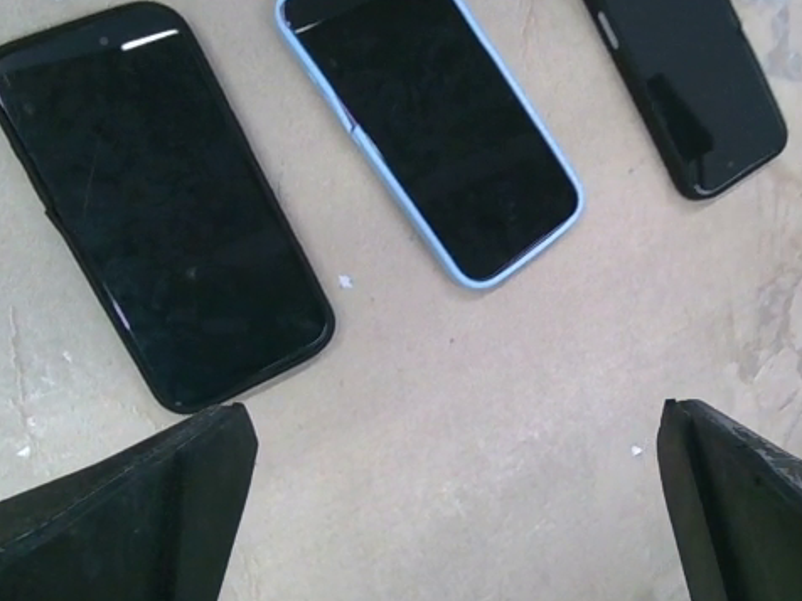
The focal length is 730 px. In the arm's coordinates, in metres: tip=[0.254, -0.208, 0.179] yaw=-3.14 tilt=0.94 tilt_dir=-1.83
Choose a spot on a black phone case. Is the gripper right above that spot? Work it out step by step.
Black phone case: pixel (16, 44)
Where the gripper would land: (338, 377)
Offset right in the image ≈ -0.120 m
Offset up in the image ≈ 0.119 m
Image right, in the arm's axes = (cos(yaw), sin(yaw)) = (cos(-3.14), sin(-3.14)) = (-1.000, -0.002)
Image up, in the arm's axes = (-sin(yaw), cos(yaw)) = (0.002, -1.000)
Move = offset right × image right + offset up × image up = -0.120 × (-1.000, -0.002) + 0.119 × (0.002, -1.000) = (0.120, -0.119) m
New position = tip + move = (0.254, -0.208) + (0.120, -0.119) = (0.374, -0.327) m
Distance to move = √(0.120² + (-0.119)²) = 0.169 m
Lined up (within 0.02 m)? 0.169 ≥ 0.02, so no
